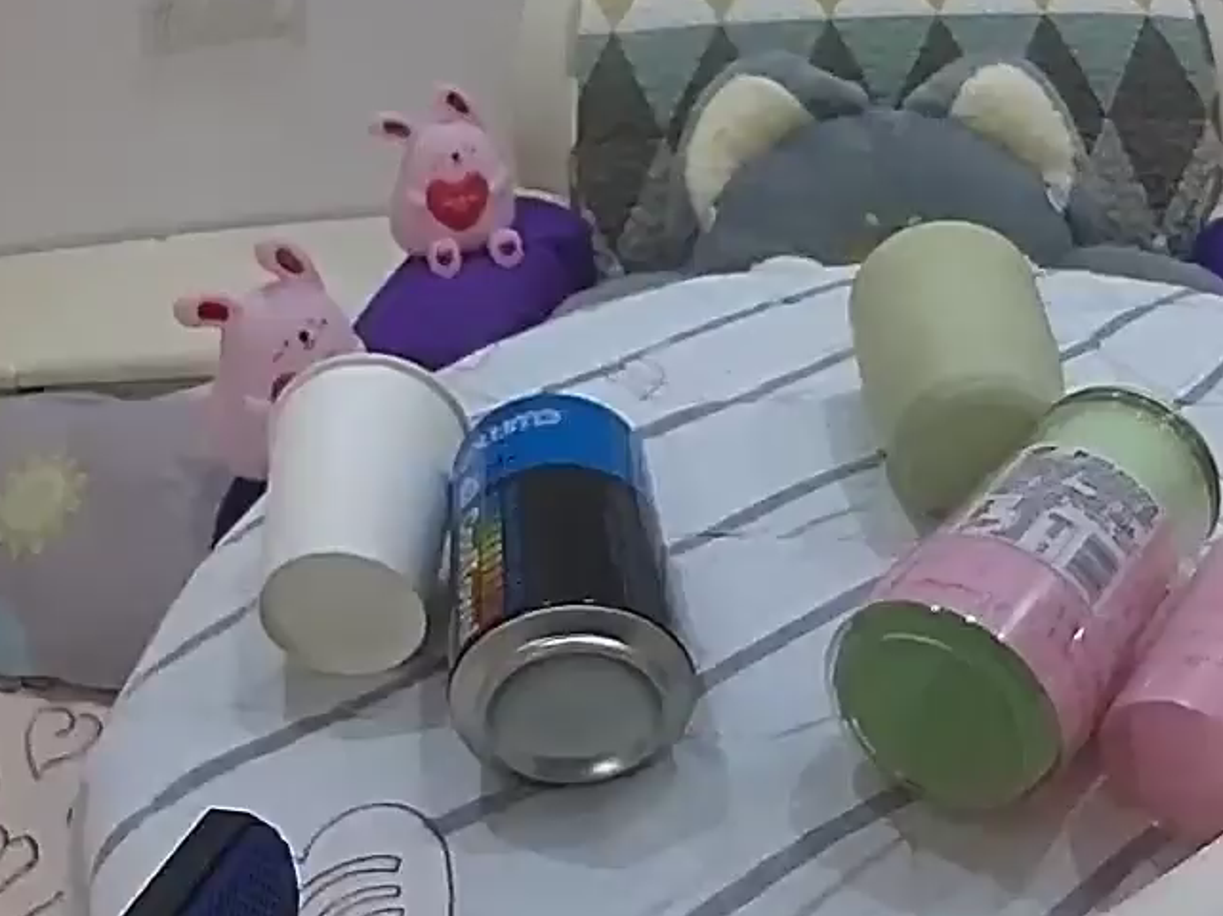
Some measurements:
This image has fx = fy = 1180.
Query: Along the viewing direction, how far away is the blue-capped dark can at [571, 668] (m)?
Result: 0.284 m
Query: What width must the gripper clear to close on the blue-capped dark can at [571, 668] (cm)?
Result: 5.8 cm
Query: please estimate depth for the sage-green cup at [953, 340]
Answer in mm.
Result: 402 mm
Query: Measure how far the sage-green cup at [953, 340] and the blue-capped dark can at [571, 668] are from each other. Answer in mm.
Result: 188 mm
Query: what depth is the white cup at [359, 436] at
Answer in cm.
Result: 35.2 cm
